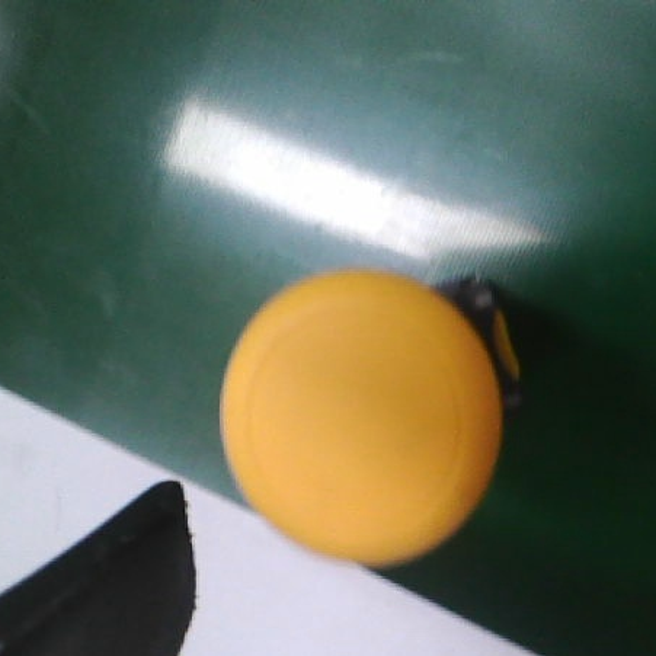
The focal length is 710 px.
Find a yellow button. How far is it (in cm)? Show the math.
Location: (362, 418)
Opposite edges: (327, 552), (396, 276)
Size in the image = sqrt((396 - 327)^2 + (552 - 276)^2) = 284 px
Physical size: about 4.1 cm
Distance from the camera = focal length * physical size / size in the image = 710 * 4.1 / 284 = 10.2 cm
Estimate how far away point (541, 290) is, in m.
0.164
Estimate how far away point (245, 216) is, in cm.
17.1
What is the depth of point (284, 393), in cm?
10.2
